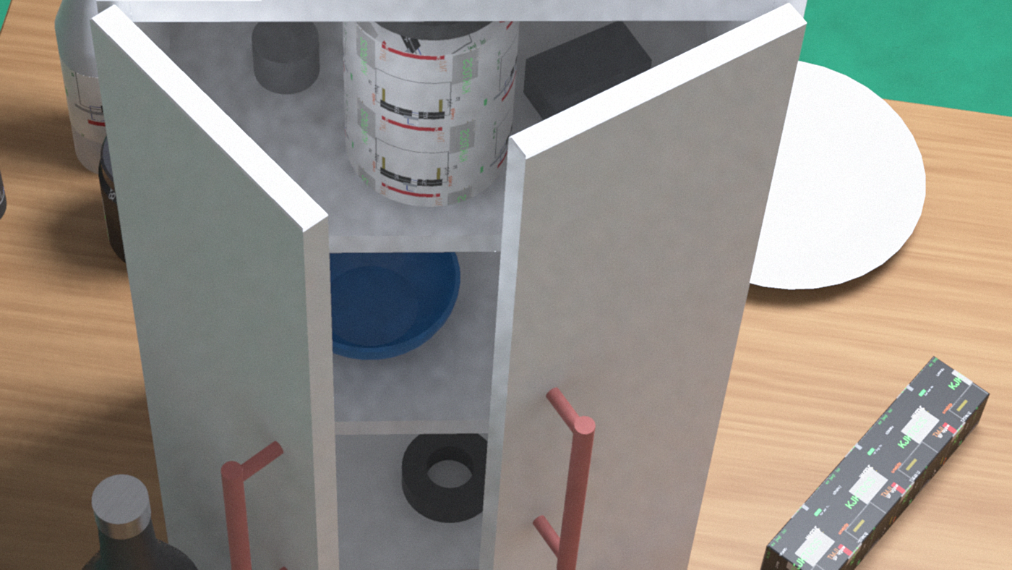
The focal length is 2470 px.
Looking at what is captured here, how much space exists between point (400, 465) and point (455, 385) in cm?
20.0

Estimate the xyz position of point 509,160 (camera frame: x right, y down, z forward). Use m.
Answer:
(0.002, -0.056, 1.117)

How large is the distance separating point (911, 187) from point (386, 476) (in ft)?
1.477

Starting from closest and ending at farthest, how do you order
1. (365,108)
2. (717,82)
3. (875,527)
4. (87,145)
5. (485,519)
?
(717,82) < (365,108) < (485,519) < (875,527) < (87,145)

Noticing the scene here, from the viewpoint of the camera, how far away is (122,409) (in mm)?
1694

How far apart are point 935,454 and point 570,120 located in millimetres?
628

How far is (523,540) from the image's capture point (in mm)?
1417

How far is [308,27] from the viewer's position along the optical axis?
1.346 meters

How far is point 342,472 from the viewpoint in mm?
1656

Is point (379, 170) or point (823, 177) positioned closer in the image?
point (379, 170)

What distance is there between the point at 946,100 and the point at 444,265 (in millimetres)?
1288

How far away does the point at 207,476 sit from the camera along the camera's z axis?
4.591ft

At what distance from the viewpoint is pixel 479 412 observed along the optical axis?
146.6 centimetres

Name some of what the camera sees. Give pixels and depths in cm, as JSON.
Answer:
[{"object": "block", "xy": [583, 69], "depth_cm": 133.5}, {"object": "cylinder", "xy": [285, 56], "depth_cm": 133.4}]

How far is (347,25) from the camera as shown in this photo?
1.230 m

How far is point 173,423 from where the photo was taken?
1395 millimetres

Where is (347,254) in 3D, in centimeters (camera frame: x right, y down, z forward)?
(-9.7, -1.9, 151.5)

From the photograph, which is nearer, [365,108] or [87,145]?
[365,108]
